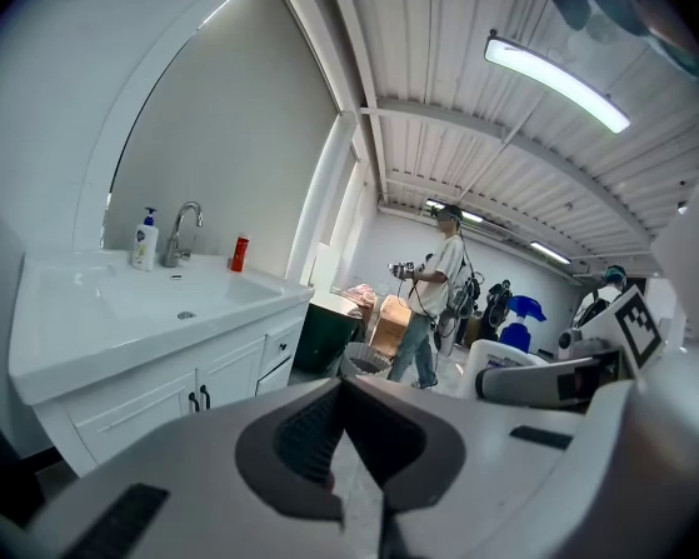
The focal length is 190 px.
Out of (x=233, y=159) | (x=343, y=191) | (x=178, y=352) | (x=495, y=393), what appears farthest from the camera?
(x=343, y=191)

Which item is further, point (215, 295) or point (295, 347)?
point (295, 347)

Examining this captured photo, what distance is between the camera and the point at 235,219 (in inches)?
40.97

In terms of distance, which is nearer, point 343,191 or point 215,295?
point 215,295

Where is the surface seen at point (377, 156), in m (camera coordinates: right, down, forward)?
(0.462, -2.015, 2.778)

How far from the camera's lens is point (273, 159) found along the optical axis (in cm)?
116.6

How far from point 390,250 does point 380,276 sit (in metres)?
0.616

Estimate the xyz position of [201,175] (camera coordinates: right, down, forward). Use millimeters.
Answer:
(-723, -520, 714)

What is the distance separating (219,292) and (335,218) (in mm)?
2252

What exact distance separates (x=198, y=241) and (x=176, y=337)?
780 mm

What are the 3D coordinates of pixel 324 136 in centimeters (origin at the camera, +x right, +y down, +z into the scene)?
(-25.1, -150.3, 170.1)

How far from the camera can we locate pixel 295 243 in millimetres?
1864

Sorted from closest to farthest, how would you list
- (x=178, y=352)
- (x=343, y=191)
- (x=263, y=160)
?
1. (x=178, y=352)
2. (x=263, y=160)
3. (x=343, y=191)

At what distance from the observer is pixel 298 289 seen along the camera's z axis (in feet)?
2.985

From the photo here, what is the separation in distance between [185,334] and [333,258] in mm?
2524

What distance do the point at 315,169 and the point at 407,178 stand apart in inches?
89.94

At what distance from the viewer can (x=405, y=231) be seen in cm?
395.6

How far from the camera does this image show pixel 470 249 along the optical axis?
3781 mm

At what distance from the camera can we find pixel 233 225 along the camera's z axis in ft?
3.406

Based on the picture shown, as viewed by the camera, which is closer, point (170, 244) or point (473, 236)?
point (170, 244)

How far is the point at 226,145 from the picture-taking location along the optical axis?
776 millimetres

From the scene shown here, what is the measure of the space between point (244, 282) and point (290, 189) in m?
1.058

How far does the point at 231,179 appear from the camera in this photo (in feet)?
2.961
